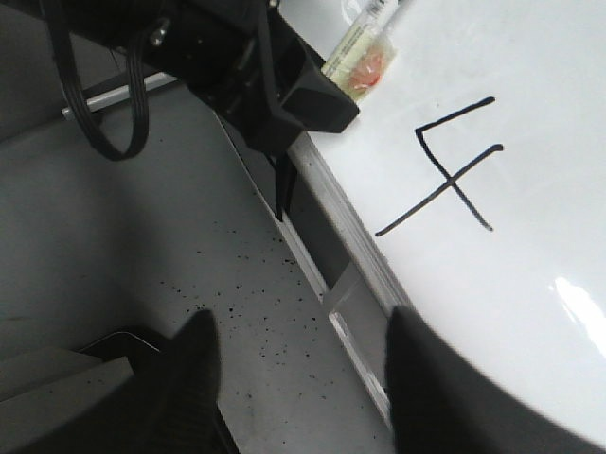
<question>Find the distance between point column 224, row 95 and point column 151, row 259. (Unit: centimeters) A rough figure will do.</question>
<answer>About 103 cm</answer>
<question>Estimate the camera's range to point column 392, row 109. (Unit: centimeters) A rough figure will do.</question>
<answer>About 29 cm</answer>
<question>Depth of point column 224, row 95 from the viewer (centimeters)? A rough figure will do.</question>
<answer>About 22 cm</answer>
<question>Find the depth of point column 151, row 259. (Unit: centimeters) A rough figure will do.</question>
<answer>About 117 cm</answer>
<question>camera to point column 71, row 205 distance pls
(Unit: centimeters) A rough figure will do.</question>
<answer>About 120 cm</answer>
